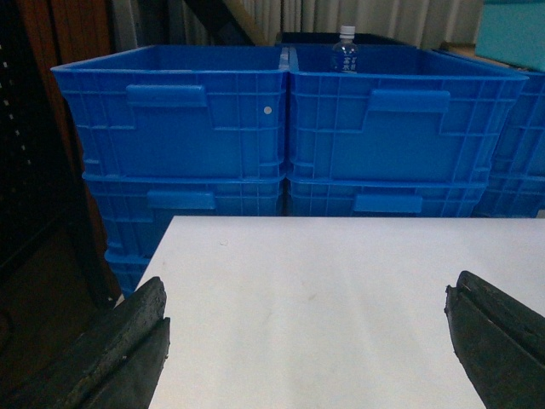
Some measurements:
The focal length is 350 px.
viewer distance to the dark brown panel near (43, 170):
83 centimeters
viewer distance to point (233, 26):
122 centimeters
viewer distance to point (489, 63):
56 centimeters
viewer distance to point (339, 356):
33 centimeters
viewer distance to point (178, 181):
51 centimeters
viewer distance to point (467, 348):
9 centimeters
